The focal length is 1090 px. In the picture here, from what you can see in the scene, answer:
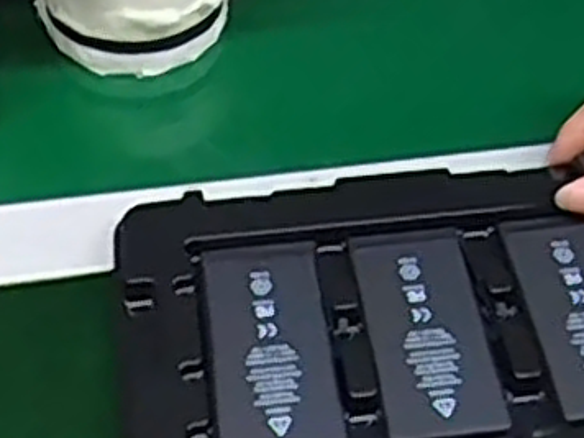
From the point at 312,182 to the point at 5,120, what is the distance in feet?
0.518

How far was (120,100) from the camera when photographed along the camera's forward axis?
51.4 cm

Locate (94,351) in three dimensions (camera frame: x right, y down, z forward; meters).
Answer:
(-0.071, 0.048, 0.397)

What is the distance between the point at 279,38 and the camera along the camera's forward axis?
27.46 inches

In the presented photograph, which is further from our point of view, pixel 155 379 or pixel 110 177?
pixel 110 177

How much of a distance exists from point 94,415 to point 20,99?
18.7 cm

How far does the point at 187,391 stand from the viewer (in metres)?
0.380

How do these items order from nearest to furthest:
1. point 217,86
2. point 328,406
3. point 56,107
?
point 328,406
point 56,107
point 217,86

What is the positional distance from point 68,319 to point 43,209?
53 millimetres

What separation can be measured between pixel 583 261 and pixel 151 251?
0.539 feet

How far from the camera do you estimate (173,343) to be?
0.387 meters

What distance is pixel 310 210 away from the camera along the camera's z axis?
43.0 cm

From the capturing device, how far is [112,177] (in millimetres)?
527

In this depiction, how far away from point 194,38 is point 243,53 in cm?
22.0

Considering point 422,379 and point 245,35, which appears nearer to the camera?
point 422,379

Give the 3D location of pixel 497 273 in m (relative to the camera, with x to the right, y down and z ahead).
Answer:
(0.078, 0.020, 0.414)

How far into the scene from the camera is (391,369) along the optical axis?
1.271 ft

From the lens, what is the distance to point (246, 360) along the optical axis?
38.9 cm

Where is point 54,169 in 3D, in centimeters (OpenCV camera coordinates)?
(-11.2, -2.3, 51.9)

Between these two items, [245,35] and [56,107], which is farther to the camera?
[245,35]

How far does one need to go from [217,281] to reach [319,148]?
1.127 ft

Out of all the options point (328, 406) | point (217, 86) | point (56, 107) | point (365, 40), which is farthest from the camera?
point (217, 86)

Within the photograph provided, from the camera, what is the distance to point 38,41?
0.505 m
